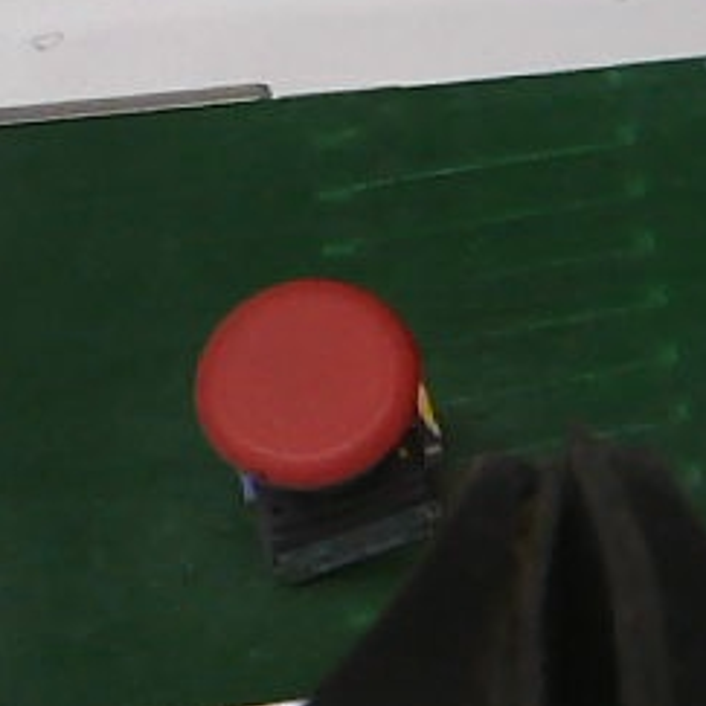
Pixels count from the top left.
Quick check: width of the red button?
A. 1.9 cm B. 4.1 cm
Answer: B
